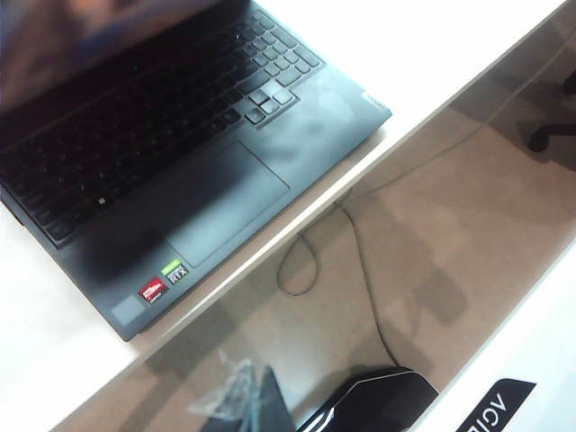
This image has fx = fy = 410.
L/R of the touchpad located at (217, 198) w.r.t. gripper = left
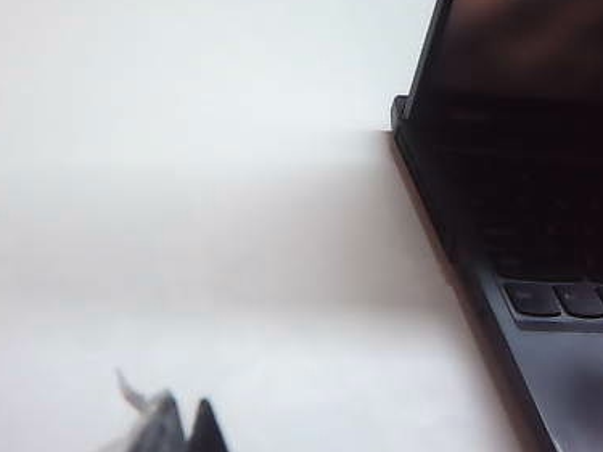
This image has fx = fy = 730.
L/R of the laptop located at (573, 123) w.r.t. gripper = right
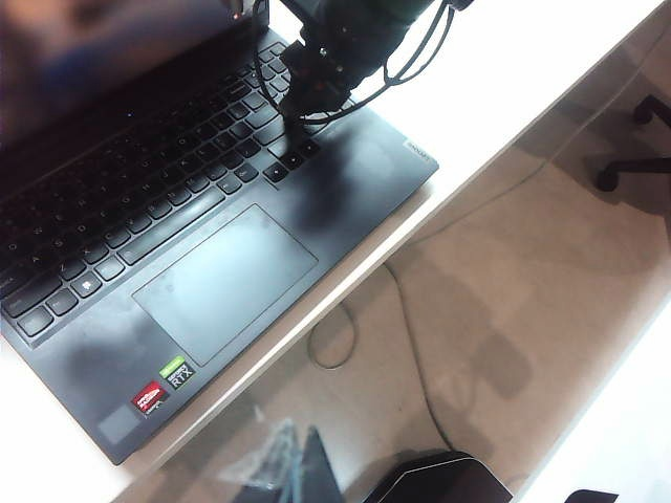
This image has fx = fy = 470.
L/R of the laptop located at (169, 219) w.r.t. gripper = left
